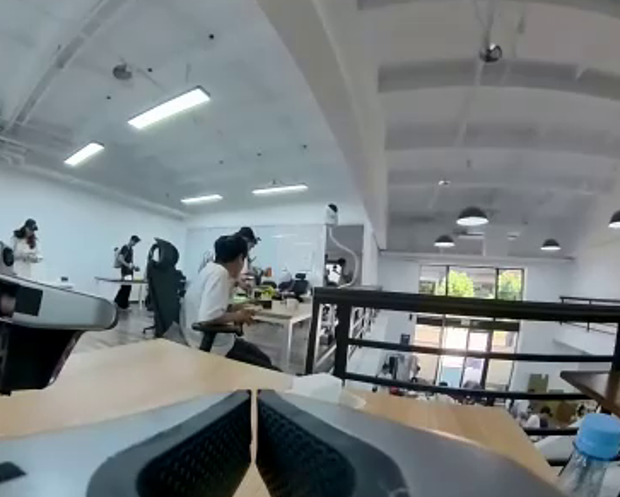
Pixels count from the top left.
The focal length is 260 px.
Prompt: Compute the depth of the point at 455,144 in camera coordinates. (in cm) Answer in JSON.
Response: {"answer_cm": 422.5}

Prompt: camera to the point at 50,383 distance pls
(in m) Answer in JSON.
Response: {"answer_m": 0.138}

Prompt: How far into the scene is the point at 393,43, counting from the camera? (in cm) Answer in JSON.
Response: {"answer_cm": 260.8}

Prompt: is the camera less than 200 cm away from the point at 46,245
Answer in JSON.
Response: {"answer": false}

